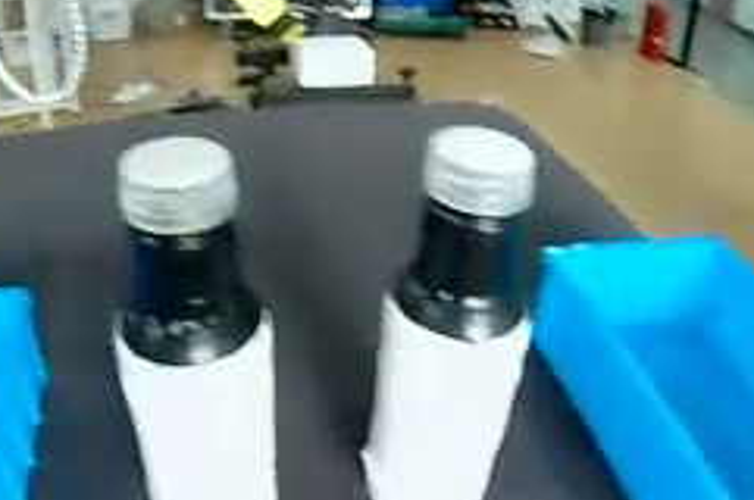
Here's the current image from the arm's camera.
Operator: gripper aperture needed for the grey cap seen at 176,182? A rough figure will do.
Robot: 39 mm, roughly.
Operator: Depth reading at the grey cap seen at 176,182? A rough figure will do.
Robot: I'd estimate 209 mm.
